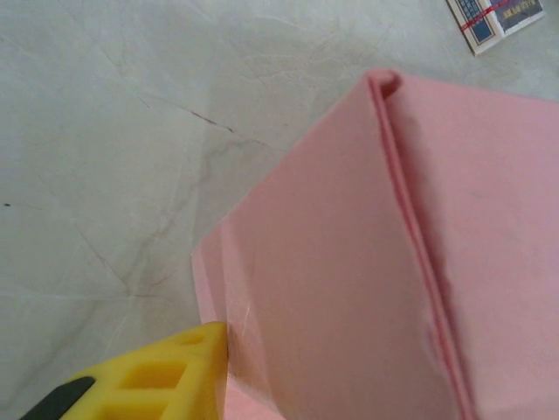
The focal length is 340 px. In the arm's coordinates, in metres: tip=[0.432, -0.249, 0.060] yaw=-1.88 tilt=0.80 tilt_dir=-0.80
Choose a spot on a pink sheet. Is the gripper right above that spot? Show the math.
Pink sheet: pixel (381, 280)
Going straight down, the gripper lands at: (277, 341)
Error right in the image ≈ -0.005 m (measured in the arm's xy plane; from this camera angle, the point appears right of the landing spot)
Error up in the image ≈ 0.014 m
Image right, in the arm's axes = (cos(yaw), sin(yaw)) = (cos(-1.88), sin(-1.88)) = (-0.304, -0.953)
Image up, in the arm's axes = (-sin(yaw), cos(yaw)) = (0.953, -0.304)
Move = error right × image right + error up × image up = -0.005 × (-0.304, -0.953) + 0.014 × (0.953, -0.304) = (0.015, 0.001) m
Goal = tip + move = (0.432, -0.249) + (0.015, 0.001) = (0.447, -0.248) m
Distance to move = √(0.015² + 0.001²) = 0.015 m
Lined up (within 0.02 m)? 0.015 < 0.02, so yes
